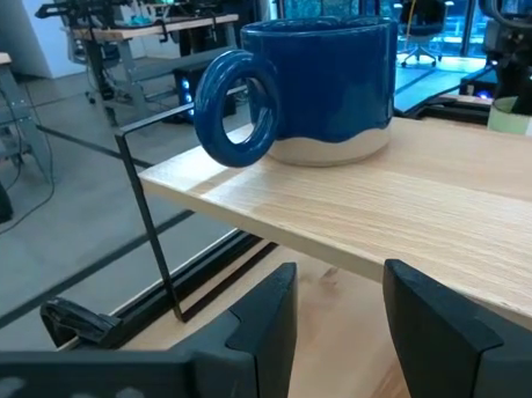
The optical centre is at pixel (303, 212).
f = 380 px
With x right, y up, z forward as the camera axes, give the position of the blue mug relative to the gripper's fingertips in m. (-0.004, 0.108, 0.115)
the fingertips are the origin. camera axes are x right, y up, z forward. where is the handle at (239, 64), in m? (-0.047, 0.103, 0.103)
